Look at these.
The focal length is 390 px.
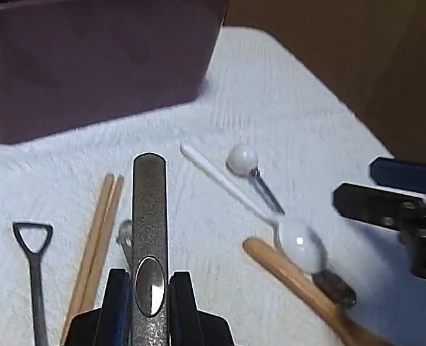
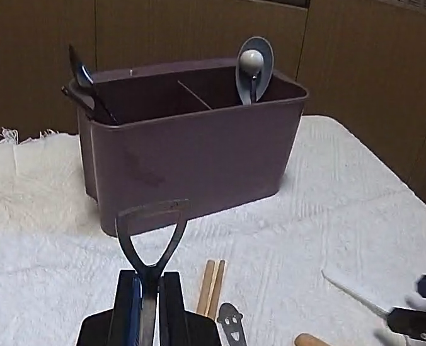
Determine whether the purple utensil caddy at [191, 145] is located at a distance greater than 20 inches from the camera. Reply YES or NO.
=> NO
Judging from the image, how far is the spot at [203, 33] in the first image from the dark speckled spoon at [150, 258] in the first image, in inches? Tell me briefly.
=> Somewhere around 8.1 inches.
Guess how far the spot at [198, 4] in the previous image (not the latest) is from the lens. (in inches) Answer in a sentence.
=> Its depth is about 10.0 inches.
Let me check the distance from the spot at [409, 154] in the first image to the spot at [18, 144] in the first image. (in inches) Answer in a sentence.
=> They're about 32.5 inches apart.
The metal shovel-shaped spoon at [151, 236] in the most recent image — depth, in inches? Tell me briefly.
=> Looks like 12.3 inches.
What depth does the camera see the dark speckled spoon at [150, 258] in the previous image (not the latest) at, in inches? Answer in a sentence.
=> I'd estimate 4.7 inches.
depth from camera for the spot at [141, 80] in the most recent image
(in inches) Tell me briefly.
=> Depth: 12.5 inches.
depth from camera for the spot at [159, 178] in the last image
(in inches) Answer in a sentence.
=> Its depth is about 11.3 inches.
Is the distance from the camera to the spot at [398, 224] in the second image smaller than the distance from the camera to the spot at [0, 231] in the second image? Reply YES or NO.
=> NO
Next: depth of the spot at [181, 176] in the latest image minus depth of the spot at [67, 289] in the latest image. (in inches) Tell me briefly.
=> 1.7 inches farther.
